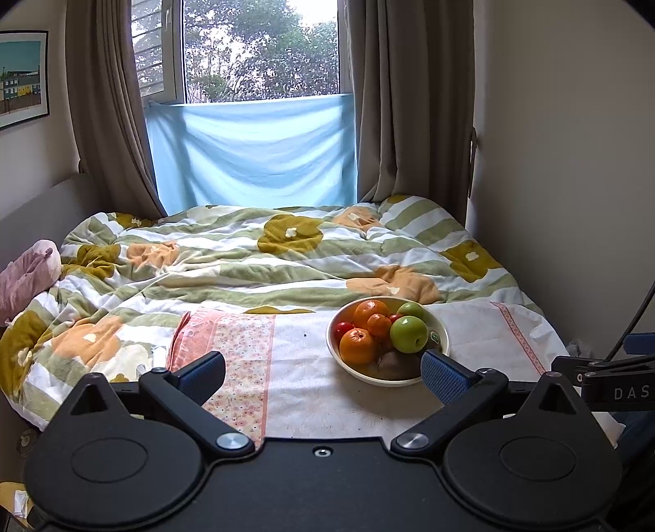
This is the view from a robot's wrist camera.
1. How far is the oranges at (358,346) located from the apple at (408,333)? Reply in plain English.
Approximately 76mm.
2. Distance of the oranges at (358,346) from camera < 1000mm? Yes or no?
Yes
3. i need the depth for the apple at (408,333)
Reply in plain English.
Roughly 406mm.
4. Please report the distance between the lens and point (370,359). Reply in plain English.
Around 437mm.
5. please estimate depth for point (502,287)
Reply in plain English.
Estimated at 835mm.
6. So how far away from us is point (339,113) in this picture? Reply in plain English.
It's about 1432mm away.
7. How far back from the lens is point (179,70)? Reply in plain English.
Maybe 1214mm.
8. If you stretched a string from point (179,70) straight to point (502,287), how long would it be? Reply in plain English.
I get 1816mm.
